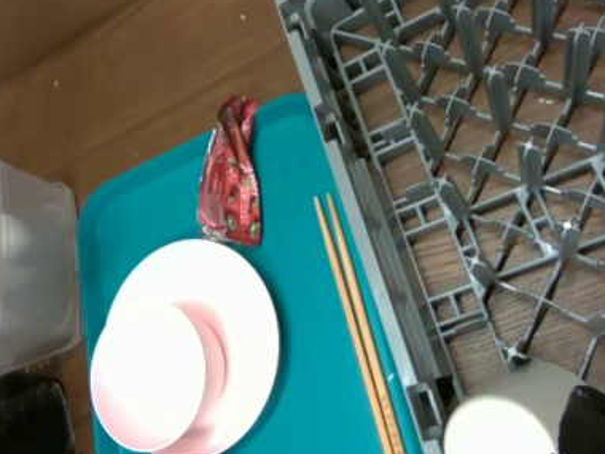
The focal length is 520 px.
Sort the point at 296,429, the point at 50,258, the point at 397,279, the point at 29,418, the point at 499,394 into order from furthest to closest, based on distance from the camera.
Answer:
the point at 50,258 → the point at 296,429 → the point at 397,279 → the point at 499,394 → the point at 29,418

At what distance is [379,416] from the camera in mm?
379

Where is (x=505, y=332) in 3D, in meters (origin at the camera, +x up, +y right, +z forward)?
(-0.073, 0.141, 0.354)

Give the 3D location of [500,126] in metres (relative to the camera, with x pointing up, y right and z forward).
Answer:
(0.073, 0.144, 0.372)

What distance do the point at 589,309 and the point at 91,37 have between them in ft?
1.999

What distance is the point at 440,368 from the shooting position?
0.329 m

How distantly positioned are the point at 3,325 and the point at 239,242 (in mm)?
211

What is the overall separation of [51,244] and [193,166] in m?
0.166

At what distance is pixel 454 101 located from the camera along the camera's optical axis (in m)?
0.390

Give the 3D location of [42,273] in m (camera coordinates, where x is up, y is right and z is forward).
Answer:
(-0.045, -0.251, 0.503)

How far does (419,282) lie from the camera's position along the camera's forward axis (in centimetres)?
38.2

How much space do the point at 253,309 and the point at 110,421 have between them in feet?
0.495

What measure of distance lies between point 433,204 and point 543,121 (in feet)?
0.326

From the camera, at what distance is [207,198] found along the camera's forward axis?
0.456 m

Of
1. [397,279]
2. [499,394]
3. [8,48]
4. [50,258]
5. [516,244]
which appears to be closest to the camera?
[499,394]

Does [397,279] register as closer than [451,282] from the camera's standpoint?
Yes

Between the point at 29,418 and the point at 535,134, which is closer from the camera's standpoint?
the point at 29,418

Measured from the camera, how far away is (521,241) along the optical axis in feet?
1.185

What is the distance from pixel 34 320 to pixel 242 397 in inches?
8.37

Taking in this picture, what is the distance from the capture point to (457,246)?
37.3cm

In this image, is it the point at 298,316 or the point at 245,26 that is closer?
the point at 298,316

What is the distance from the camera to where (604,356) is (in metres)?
0.324

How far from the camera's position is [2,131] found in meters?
0.671
